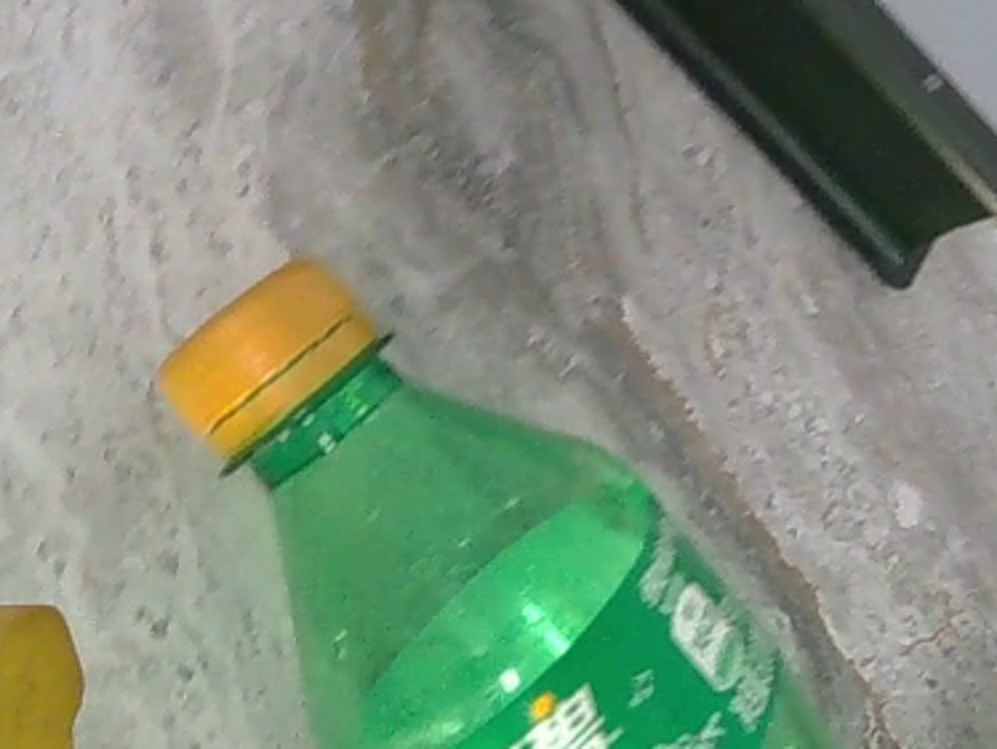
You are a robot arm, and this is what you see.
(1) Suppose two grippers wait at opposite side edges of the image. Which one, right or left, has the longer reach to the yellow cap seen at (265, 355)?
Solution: Right
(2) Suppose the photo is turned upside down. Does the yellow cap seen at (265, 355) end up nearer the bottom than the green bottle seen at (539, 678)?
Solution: Yes
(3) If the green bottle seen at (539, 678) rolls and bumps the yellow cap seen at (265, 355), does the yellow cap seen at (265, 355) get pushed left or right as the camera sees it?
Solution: Left
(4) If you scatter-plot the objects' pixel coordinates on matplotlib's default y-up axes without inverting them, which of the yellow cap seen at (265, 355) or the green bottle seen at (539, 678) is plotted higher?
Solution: The green bottle
